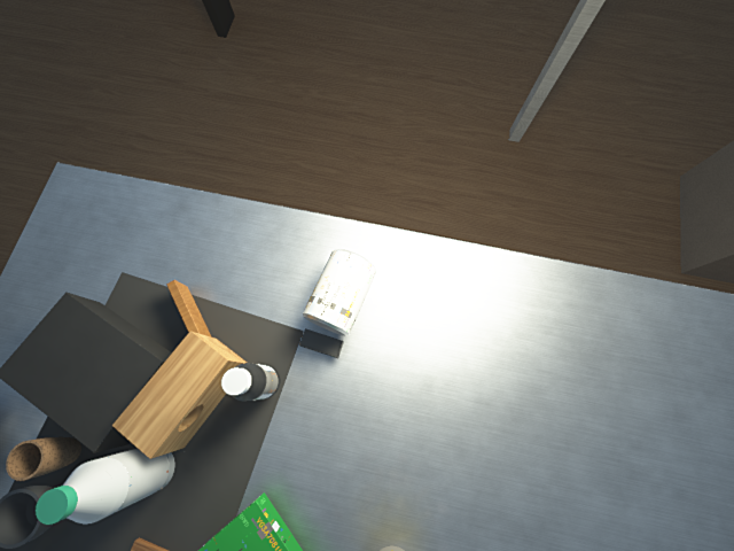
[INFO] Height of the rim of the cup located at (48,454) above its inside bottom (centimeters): 6.6 centimeters
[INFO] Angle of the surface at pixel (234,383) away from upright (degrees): 90°
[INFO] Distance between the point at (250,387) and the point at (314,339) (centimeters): 13.2 centimeters
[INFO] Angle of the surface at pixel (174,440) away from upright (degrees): 0°
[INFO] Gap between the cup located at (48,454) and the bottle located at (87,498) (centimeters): 7.0 centimeters
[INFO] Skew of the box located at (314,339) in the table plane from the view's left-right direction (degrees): 18°
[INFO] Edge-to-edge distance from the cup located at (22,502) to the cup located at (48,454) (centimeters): 1.7 centimeters
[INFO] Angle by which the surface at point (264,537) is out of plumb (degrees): 90°
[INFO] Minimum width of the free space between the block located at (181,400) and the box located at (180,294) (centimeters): 0.6 centimeters
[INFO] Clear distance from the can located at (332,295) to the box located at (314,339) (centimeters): 0.7 centimeters
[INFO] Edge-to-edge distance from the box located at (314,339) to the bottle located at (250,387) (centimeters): 4.9 centimeters
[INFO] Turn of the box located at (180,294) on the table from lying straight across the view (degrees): 59°
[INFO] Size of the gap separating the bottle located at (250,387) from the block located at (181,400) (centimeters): 1.3 centimeters
